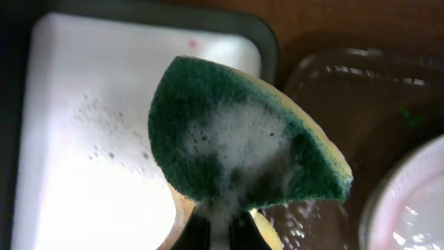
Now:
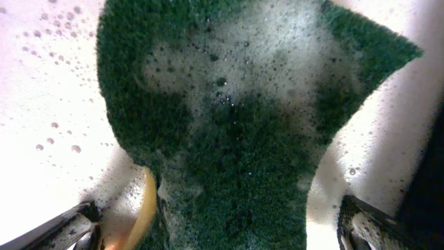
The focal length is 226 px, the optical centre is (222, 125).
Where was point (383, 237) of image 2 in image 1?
on the gripper
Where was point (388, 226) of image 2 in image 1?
on the gripper
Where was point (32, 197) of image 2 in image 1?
[64, 187]
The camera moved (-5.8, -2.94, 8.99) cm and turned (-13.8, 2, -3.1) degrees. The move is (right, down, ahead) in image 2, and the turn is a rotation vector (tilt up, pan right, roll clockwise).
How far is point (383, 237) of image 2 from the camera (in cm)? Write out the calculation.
Same point in image 1: it moves with the camera, so can't triangulate
Estimated depth ≈ 6.6 cm
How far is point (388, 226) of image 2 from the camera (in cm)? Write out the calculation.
Same point in image 1: it moves with the camera, so can't triangulate
Estimated depth ≈ 6.5 cm
